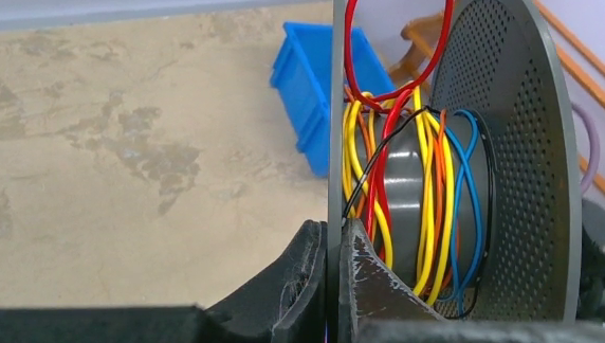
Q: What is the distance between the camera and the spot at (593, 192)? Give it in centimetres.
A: 71.7 centimetres
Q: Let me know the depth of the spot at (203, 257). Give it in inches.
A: 23.0 inches
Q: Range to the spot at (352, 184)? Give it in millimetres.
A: 164 millimetres
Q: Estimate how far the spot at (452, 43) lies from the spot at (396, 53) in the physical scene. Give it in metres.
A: 0.821 metres
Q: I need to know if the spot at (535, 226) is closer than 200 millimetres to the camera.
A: Yep
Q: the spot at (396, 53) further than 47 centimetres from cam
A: Yep
